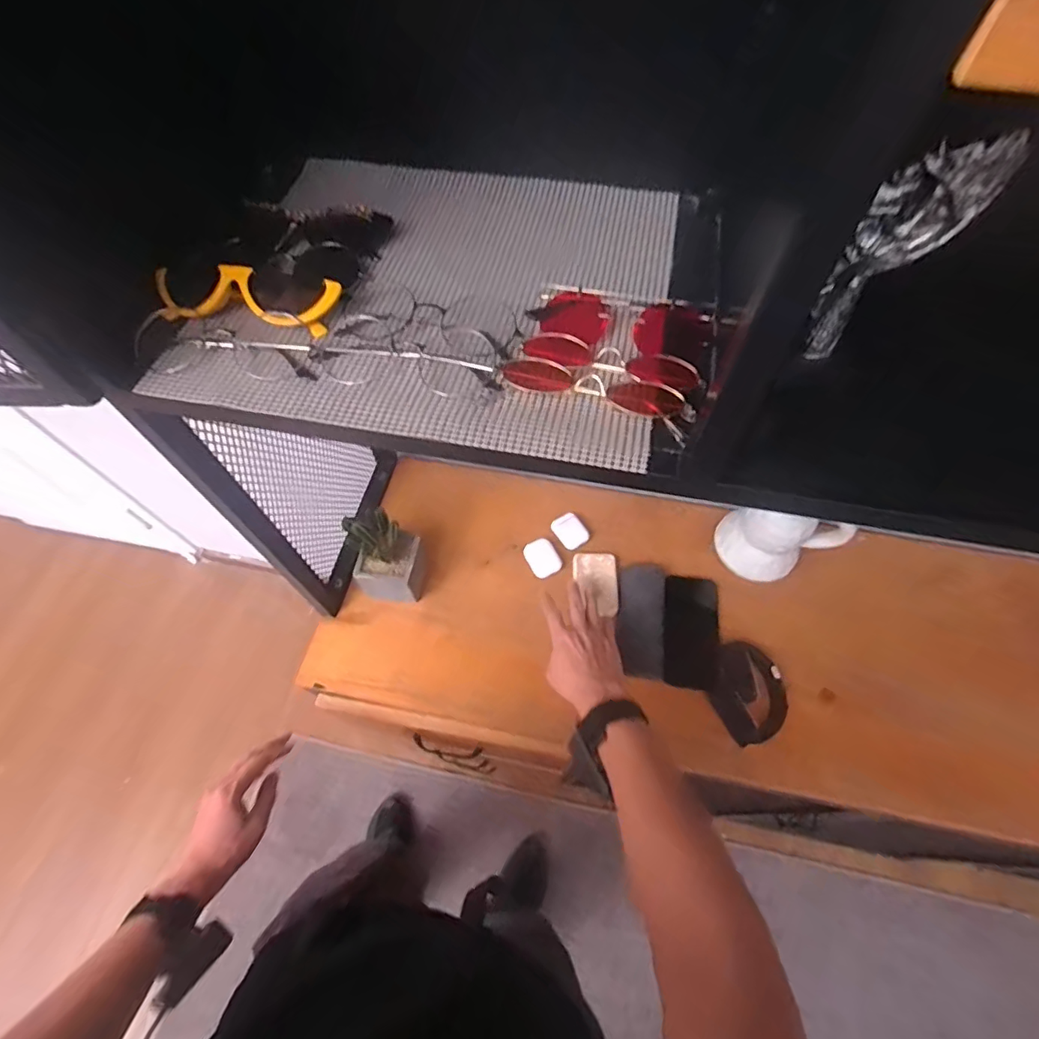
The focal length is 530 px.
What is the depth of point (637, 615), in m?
0.749
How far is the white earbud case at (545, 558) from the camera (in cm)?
81.1
